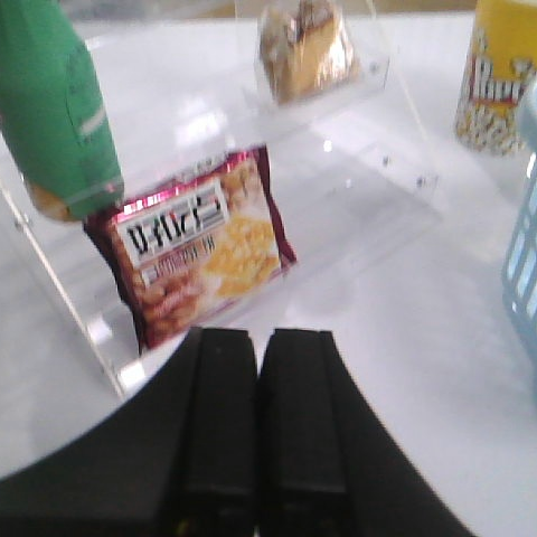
Prompt: In pixel coordinates, is x of the popcorn cup minus x of the dark-edged snack packet @ 195,243 positive or negative?
Response: Positive.

Prompt: To drag the dark-edged snack packet @ 195,243 away from the popcorn cup, should I pull it rightward in the picture?
Response: No.

